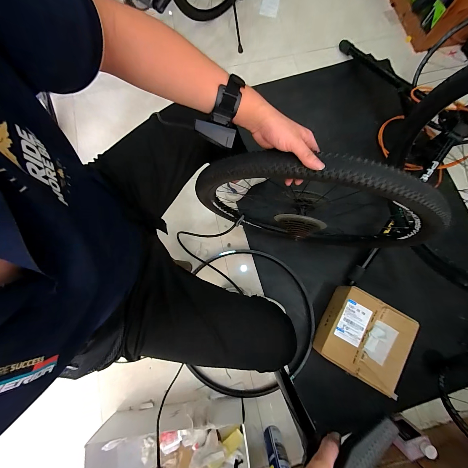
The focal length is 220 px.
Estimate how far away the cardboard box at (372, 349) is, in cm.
80.9
